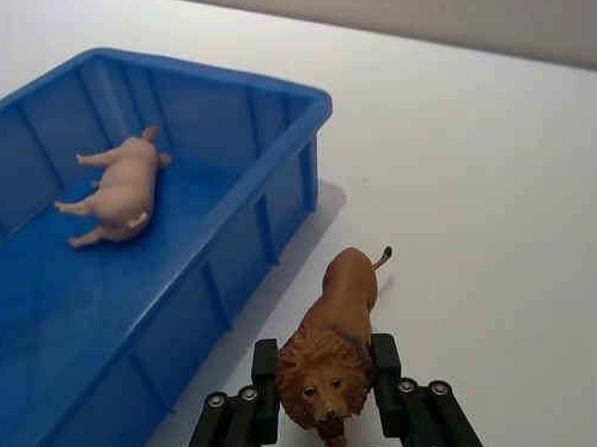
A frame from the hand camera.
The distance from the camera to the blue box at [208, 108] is 30 cm.
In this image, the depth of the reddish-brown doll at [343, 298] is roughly 18 cm.
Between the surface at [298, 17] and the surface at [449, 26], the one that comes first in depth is the surface at [449, 26].
